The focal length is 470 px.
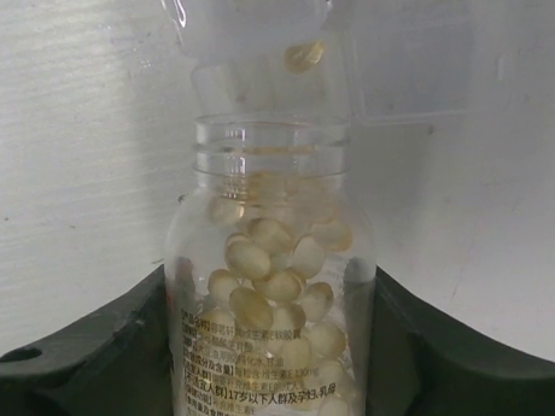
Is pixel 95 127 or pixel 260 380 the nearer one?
pixel 260 380

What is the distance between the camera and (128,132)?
0.155m

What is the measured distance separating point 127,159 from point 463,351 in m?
0.125

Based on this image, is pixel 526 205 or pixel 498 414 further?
pixel 526 205

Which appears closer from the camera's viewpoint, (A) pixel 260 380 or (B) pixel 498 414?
(B) pixel 498 414

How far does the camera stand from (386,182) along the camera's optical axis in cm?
16.5

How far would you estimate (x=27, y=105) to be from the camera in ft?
0.493

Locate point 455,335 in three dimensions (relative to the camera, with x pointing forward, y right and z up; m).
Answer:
(0.084, 0.032, -0.023)

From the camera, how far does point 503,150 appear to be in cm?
15.9

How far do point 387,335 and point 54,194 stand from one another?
12.8 centimetres

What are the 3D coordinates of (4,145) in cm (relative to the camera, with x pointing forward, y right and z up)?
(15.7, -9.2, 2.1)

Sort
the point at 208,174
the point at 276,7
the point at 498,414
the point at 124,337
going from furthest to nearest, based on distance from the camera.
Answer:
the point at 276,7 > the point at 208,174 > the point at 124,337 > the point at 498,414

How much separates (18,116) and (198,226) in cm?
8.8

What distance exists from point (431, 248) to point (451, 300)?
2.9cm

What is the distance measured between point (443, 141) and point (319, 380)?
0.094 m

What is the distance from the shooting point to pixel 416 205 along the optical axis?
171 millimetres

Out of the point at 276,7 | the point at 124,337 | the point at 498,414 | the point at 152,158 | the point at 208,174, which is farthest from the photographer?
the point at 152,158

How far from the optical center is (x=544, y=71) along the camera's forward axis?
0.478 feet

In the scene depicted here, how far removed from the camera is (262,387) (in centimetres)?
10.1

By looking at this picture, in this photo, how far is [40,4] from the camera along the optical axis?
0.135 meters

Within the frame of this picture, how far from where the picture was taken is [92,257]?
0.597 feet

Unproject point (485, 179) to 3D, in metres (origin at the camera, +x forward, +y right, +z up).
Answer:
(0.165, 0.073, 0.010)
